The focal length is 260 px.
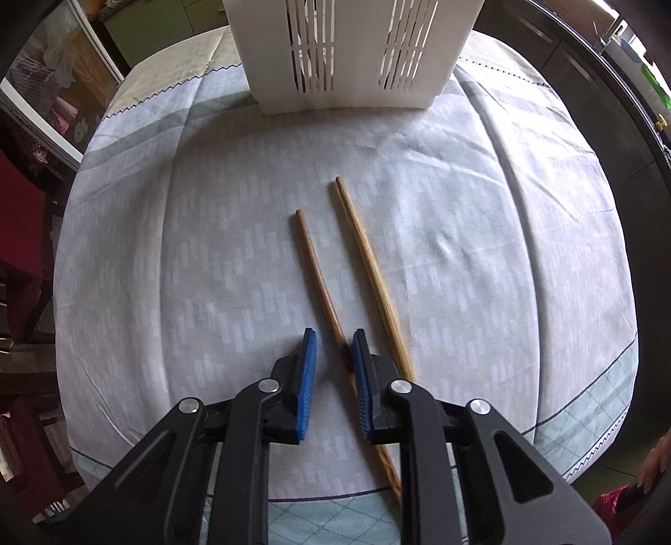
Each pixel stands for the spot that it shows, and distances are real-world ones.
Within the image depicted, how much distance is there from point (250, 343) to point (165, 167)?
141 mm

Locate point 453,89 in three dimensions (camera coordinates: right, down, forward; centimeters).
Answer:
(10.7, -16.5, 16.8)

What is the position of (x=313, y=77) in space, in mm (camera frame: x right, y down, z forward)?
(-13, -121, 125)

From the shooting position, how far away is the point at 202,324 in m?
0.129

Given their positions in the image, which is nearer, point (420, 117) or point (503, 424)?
point (503, 424)

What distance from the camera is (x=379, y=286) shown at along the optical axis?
0.129m

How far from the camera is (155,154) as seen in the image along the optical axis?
151 millimetres

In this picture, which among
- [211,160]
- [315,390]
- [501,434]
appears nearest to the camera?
[501,434]

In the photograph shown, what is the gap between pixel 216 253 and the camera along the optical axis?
0.137m

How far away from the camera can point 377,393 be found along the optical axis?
77 millimetres

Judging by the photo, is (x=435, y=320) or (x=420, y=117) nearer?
(x=435, y=320)

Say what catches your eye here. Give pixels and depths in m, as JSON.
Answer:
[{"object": "pale patterned tablecloth", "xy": [168, 252], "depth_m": 0.136}, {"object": "white slotted utensil holder", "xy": [348, 55], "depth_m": 0.108}]

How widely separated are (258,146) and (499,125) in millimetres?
198

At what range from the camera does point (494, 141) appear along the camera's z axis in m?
0.156

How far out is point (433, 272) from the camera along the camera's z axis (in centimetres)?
13.6

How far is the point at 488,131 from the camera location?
0.158 m

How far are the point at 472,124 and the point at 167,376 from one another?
280mm

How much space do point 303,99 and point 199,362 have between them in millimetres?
177
